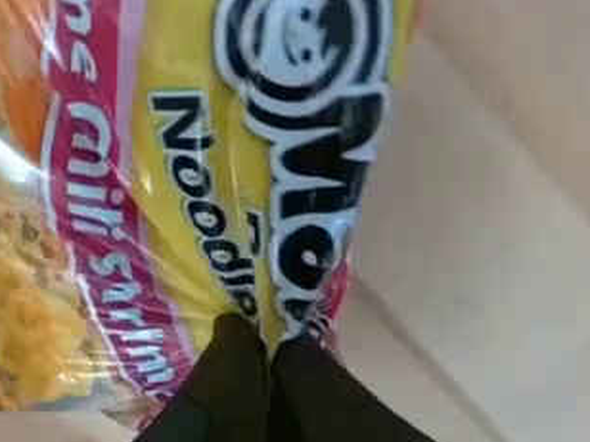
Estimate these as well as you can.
Question: Tell me the distance between the camera and the point at (303, 354). Reply in plain English.
Answer: Close to 3.5 inches.

Question: Tell me the distance between the camera and the point at (573, 328). Reply in plain English.
Answer: Close to 5.6 inches.

Question: Tell me the distance between the camera and the point at (182, 81). Reply in plain English.
Answer: Close to 3.3 inches.

